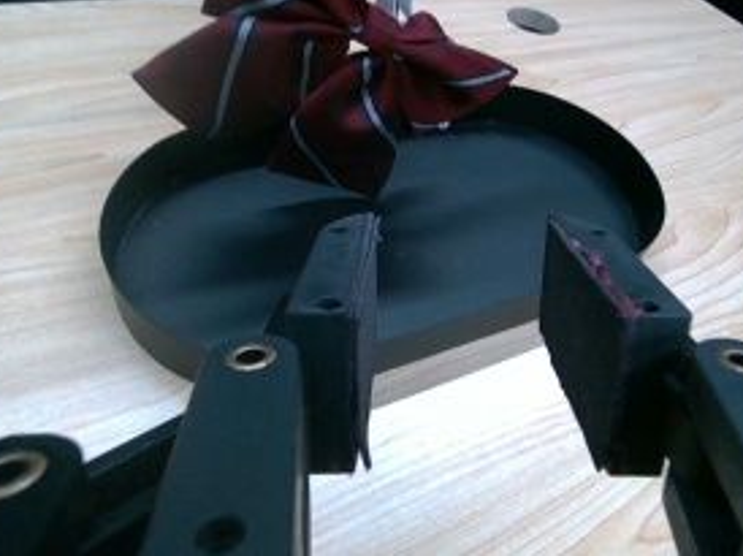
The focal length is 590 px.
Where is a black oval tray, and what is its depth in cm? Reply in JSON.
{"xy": [210, 223], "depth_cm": 29.7}
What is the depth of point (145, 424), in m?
0.225
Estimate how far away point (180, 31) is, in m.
0.419
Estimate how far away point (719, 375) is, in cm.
6.5
